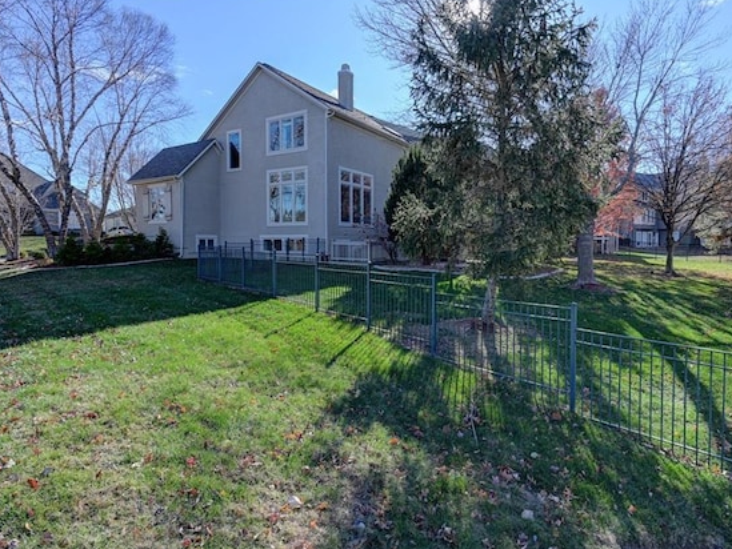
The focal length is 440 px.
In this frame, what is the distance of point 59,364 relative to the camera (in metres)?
6.34

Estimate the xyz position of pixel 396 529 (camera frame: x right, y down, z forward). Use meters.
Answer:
(0.25, 2.02, 3.50)

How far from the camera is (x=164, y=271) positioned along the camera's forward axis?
16.6m

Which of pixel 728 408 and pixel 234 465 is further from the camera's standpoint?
pixel 728 408

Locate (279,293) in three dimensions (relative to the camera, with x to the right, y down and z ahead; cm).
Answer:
(-227, 51, 1181)

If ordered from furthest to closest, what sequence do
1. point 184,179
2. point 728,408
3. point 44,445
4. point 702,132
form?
point 184,179
point 702,132
point 728,408
point 44,445

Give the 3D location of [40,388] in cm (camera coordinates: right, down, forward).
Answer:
(-385, 135, 544)

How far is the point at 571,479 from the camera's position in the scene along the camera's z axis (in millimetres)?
4163

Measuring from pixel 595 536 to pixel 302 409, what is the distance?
3.22m

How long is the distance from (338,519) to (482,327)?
18.1ft

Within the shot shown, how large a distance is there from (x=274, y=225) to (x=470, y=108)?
13315 millimetres

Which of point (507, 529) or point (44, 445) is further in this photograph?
point (44, 445)

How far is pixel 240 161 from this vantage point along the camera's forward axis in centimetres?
2122

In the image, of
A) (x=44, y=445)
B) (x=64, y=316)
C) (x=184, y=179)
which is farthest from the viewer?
(x=184, y=179)

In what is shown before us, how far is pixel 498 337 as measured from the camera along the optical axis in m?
8.11

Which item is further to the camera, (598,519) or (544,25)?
(544,25)

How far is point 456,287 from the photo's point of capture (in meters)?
12.6

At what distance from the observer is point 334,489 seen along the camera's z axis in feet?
12.9

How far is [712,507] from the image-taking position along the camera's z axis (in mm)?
3774

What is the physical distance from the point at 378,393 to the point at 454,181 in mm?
4586

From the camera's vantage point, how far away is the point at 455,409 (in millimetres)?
5409

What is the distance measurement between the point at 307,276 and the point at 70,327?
545 centimetres

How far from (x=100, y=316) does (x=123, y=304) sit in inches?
51.1
